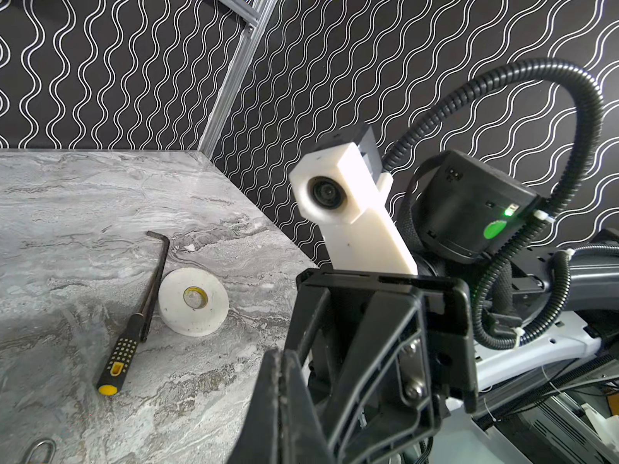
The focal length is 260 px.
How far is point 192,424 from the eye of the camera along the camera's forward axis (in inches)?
12.47

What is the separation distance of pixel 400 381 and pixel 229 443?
0.996ft

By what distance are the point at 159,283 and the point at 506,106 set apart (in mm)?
700

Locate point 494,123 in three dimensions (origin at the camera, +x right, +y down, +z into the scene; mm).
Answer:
(358, -199, 538)

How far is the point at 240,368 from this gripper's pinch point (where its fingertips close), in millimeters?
355

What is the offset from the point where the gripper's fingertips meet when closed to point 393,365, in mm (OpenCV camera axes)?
(49, 12, 33)

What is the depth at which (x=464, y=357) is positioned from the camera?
14.1cm

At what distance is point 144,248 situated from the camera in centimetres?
43.9

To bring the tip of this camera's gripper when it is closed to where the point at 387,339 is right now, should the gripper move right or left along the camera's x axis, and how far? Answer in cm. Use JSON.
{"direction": "right", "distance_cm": 4.3}

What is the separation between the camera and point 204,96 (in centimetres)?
72.4

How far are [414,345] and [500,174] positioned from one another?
119 millimetres

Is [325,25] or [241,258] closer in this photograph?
[241,258]

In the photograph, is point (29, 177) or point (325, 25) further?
point (325, 25)

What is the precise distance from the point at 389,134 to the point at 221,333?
527 millimetres

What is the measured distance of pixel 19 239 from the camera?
1.066ft

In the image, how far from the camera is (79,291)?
331mm

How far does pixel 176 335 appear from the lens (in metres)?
0.374

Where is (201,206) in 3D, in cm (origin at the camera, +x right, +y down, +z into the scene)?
(-27.1, -6.1, 61.8)

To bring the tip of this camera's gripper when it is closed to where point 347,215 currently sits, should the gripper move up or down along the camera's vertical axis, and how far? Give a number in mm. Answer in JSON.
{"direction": "up", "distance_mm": 54}

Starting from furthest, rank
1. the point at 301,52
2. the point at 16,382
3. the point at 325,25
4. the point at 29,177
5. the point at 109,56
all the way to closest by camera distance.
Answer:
the point at 301,52 → the point at 325,25 → the point at 109,56 → the point at 29,177 → the point at 16,382

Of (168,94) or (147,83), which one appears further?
(168,94)

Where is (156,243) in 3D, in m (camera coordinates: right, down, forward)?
(-0.289, 0.020, 0.461)

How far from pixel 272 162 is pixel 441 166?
642 mm

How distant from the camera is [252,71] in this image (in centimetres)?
73.4

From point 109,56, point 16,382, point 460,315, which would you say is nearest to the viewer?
point 460,315

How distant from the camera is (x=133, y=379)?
0.307 m

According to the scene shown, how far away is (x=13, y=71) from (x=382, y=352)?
26.17 inches
